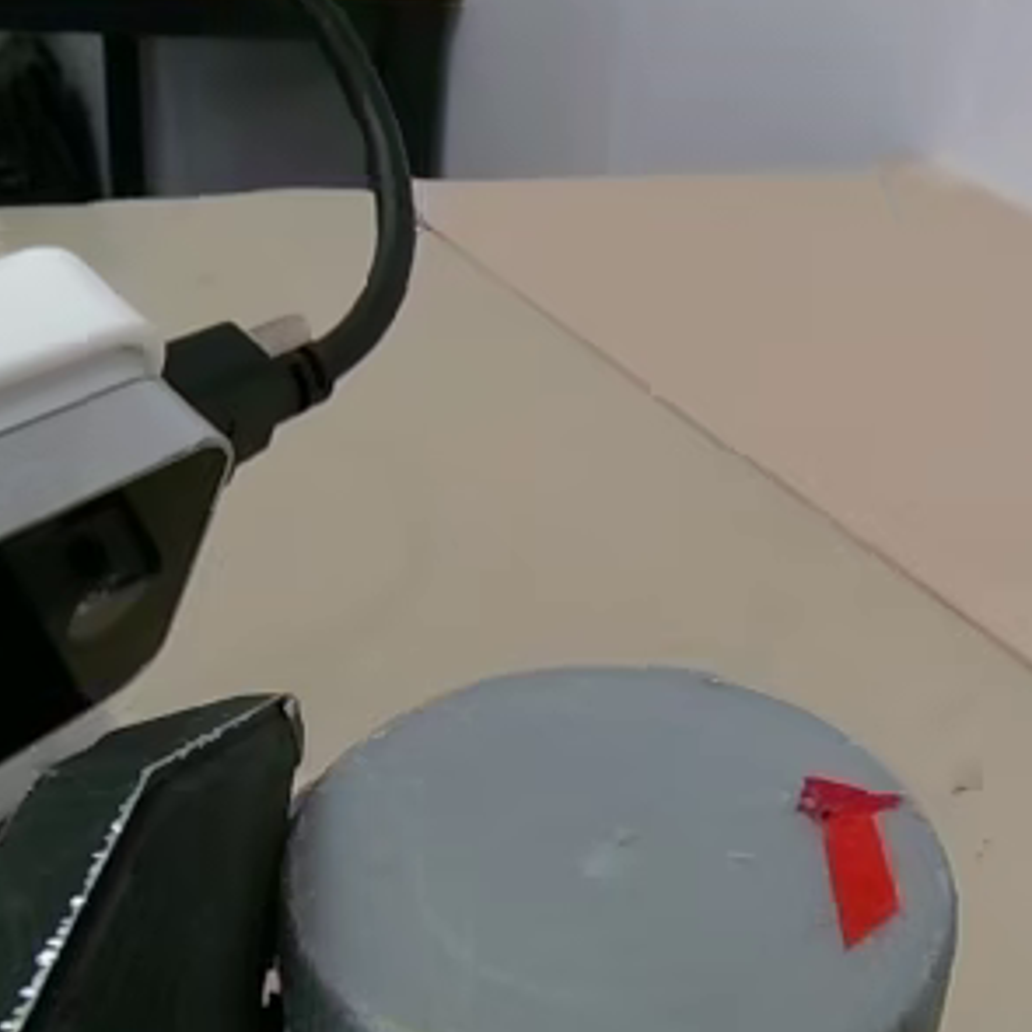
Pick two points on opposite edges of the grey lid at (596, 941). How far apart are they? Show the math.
Real size ≈ 4.2 cm
Endpoints: (285, 941), (953, 941)
Apparent size = 953 − 285 = 668 px
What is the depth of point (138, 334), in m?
0.132
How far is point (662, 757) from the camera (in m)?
0.094
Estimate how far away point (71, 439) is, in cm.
12.3
